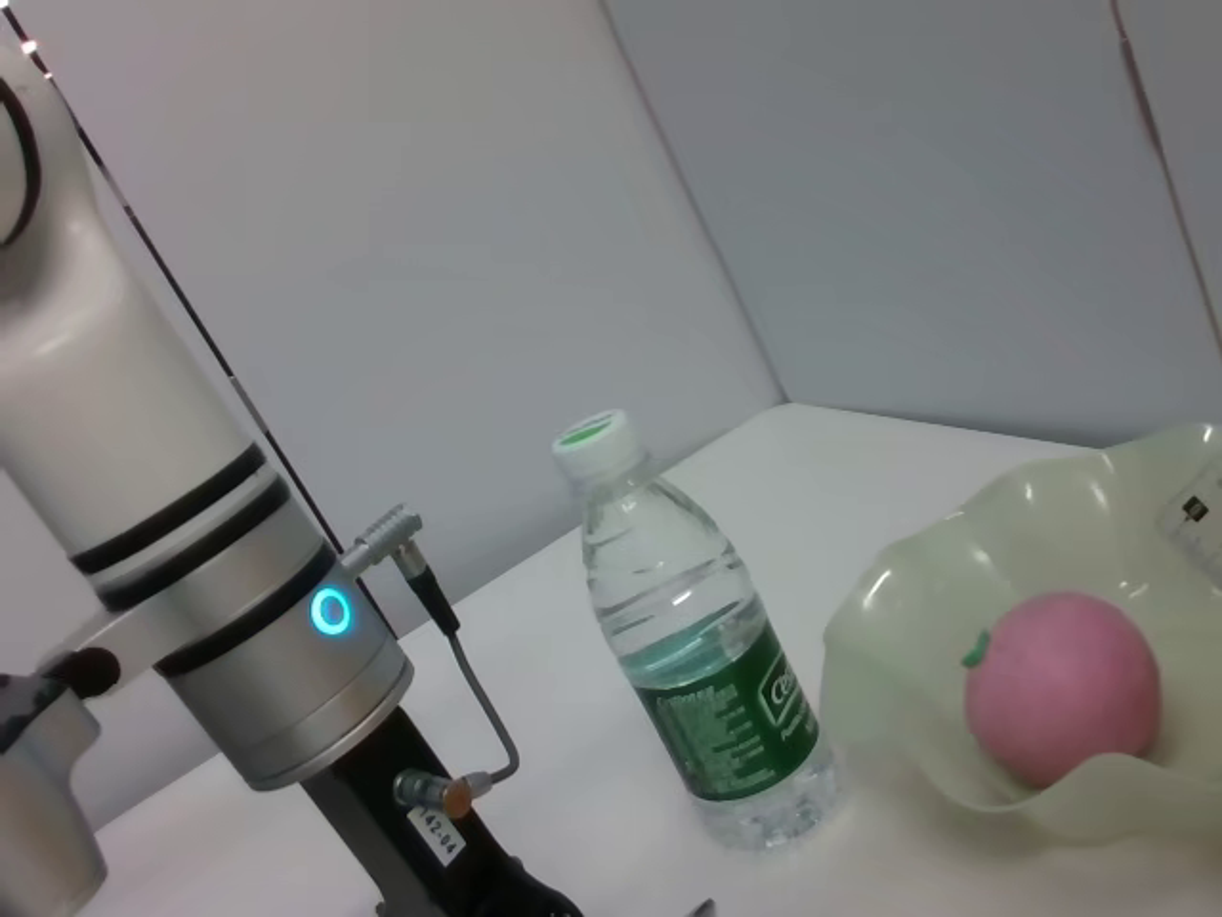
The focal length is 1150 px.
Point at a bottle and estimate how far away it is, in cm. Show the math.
Pixel: (680, 612)
Edges: (584, 420), (792, 837)
Span in the image = √((792 - 584)² + (837 - 420)²) = 466 px
Real span ≈ 18.1 cm
Depth = focal length × real span / span in the image = 1150 × 18.1 / 466 = 44.7 cm
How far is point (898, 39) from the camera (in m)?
0.603
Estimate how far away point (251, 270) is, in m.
0.788
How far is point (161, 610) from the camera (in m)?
0.327
